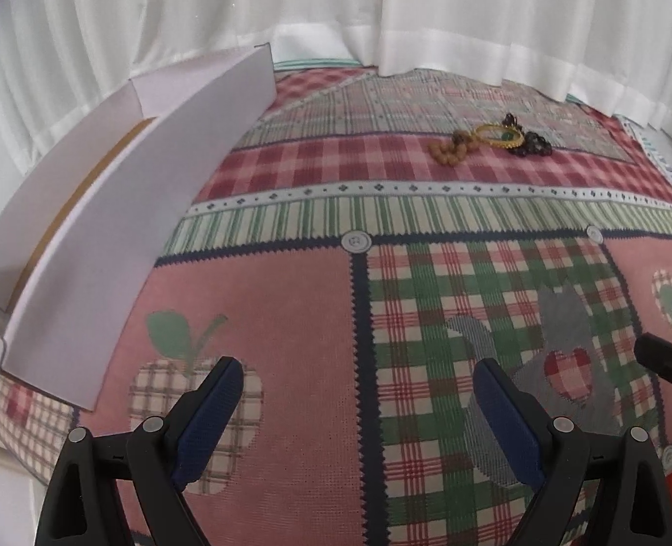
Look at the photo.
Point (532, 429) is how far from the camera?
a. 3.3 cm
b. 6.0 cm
b
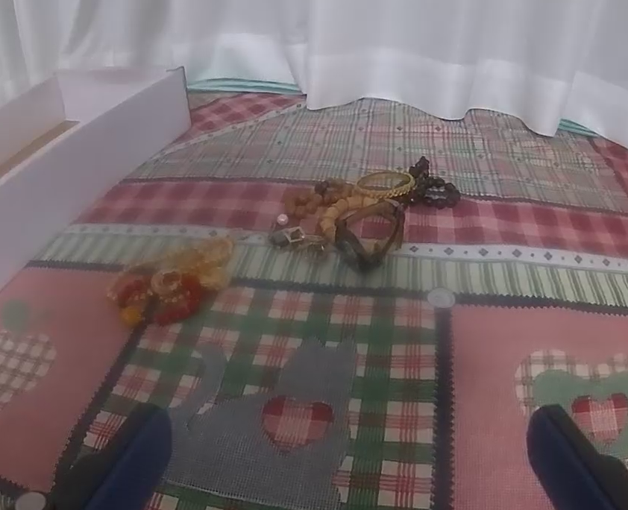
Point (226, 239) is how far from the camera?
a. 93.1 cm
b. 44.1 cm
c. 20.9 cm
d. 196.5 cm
b
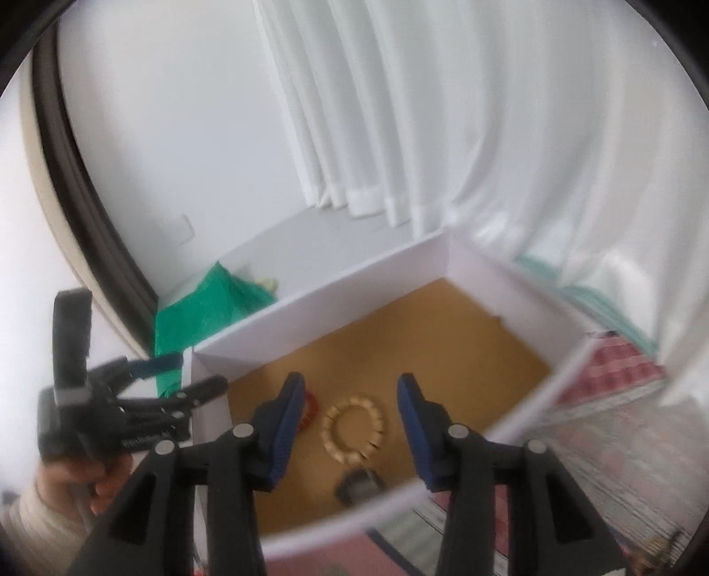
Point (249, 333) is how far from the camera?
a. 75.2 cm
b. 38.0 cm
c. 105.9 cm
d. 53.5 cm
b
